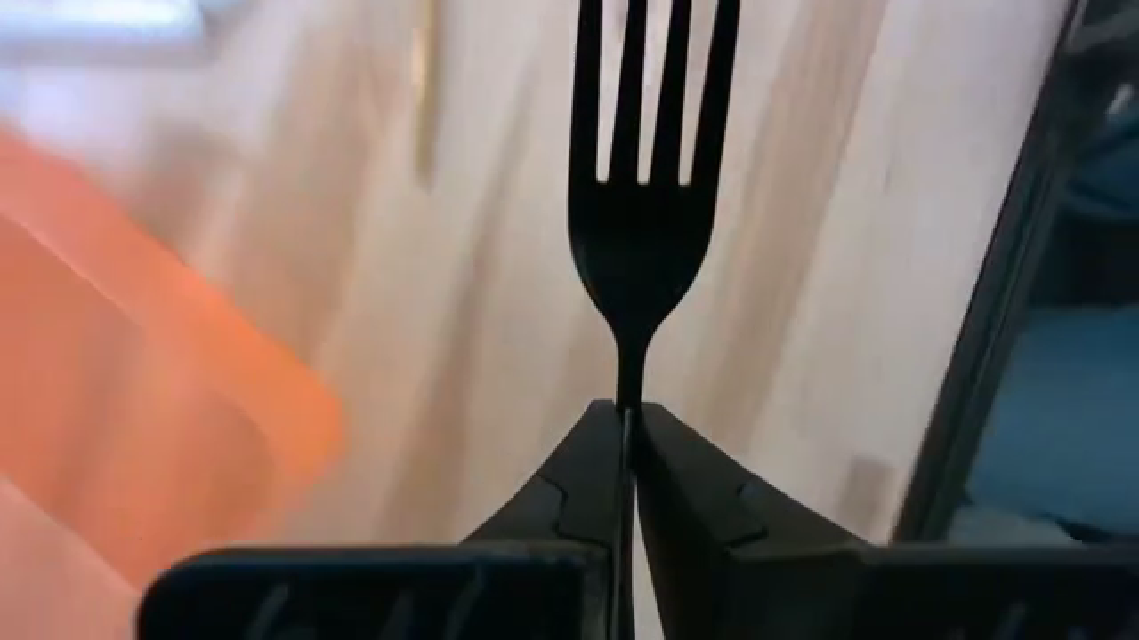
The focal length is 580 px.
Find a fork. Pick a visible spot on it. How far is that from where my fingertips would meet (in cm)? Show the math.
Where the fingertips would meet: at (627, 425), depth ≈ 11.0 cm
Fork: at (638, 223), depth ≈ 9.4 cm
Ahead = object depth - fingertip depth = 9.4 - 11.0 = -1.6 cm
Right of the fingertips ≈ 0.0 cm
Down from the fingertips ≈ -3.6 cm
Straight-line distance = √(ahead² + right² + down²) = √((-1.6)² + 0.0² + (-3.6)²) = 3.9 cm
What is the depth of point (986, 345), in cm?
22.0
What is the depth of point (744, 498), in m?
0.068
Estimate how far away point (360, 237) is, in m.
0.220
